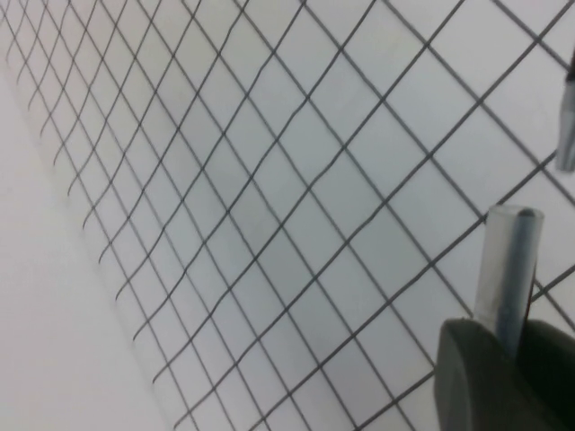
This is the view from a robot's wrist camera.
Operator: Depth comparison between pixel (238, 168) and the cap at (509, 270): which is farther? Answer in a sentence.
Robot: It would be pixel (238, 168).
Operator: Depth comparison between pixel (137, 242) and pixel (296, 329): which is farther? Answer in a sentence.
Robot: It would be pixel (137, 242).
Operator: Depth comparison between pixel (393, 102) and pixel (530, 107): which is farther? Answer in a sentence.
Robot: It would be pixel (393, 102).
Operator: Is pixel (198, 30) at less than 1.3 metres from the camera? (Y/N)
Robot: Y
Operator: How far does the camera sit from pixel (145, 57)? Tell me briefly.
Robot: 0.595 metres, roughly.
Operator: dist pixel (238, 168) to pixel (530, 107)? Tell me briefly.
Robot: Estimated: 0.262 metres.
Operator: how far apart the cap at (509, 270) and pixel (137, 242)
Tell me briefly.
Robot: Around 0.569 metres, point to point.
